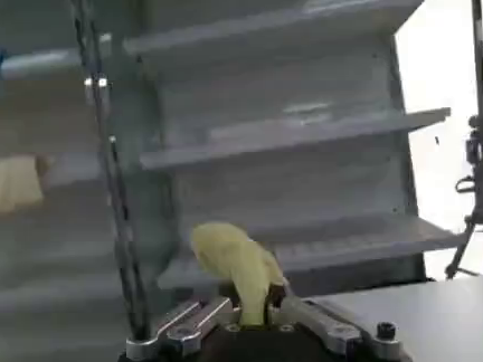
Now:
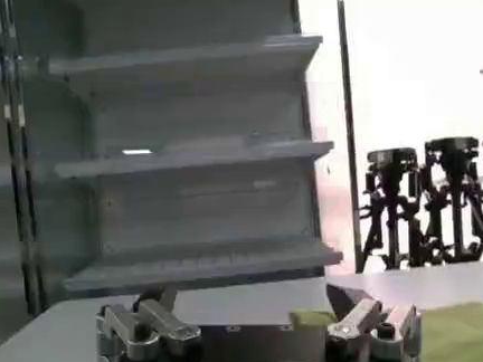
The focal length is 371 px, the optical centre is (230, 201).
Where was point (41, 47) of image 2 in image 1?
[114, 25]
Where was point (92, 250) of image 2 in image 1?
[173, 243]
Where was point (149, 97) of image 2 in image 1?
[220, 73]
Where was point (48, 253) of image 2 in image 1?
[138, 248]
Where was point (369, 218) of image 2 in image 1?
[473, 192]
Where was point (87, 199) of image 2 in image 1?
[163, 187]
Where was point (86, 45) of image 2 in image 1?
[149, 18]
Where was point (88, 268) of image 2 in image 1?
[175, 261]
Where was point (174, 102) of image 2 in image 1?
[248, 75]
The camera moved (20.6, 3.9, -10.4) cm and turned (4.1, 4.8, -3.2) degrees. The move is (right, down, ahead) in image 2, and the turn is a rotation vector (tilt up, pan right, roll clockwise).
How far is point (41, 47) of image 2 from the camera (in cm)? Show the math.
In image 1: (114, 25)
Lens distortion: small
Without the rotation = (114, 25) rotated by (-4.1, -4.8, 3.2) degrees = (93, 45)
Shift in x = 93 − 41 = 52 px
Pixels from centre = 93 − 230 = -137 px
Depth = (focal length × move right − pixels from centre × move ahead) ÷ shift = (371 × 20.6 − (-137) × (-10.4)) ÷ 52 = (7642.6 − 1424.8) ÷ 52 = 6217.8 ÷ 52 = 119.6 cm
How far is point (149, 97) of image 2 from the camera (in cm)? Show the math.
In image 1: (220, 73)
Lens distortion: small
Without the rotation = (220, 73) rotated by (-4.1, -4.8, 3.2) degrees = (196, 100)
Shift in x = 196 − 149 = 47 px
Pixels from centre = 196 − 230 = -34 px
Depth = (focal length × move right − pixels from centre × move ahead) ÷ shift = (371 × 20.6 − (-34) × (-10.4)) ÷ 47 = (7642.6 − 353.6) ÷ 47 = 7289 ÷ 47 = 155.1 cm
